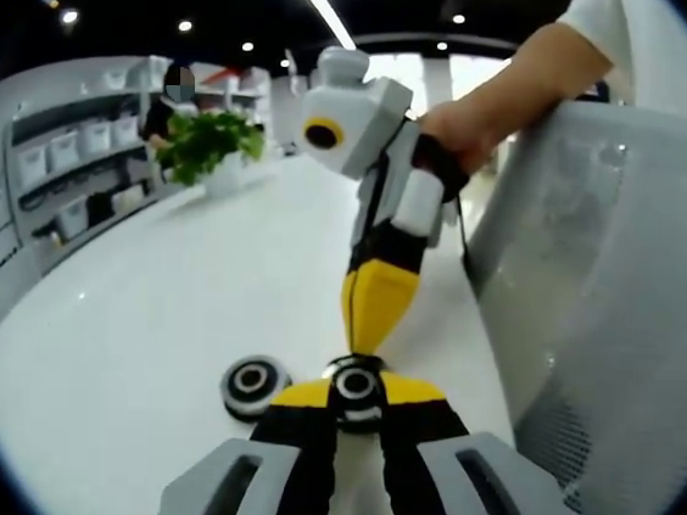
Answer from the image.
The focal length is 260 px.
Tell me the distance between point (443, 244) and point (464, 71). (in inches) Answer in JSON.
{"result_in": 215.9}
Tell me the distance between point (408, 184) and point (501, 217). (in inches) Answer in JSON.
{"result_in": 6.2}
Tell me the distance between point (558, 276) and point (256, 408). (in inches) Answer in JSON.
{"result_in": 8.5}
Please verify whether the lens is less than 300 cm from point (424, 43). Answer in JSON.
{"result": false}
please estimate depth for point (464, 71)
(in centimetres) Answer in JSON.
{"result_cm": 371.8}
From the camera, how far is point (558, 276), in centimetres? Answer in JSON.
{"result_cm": 14.1}
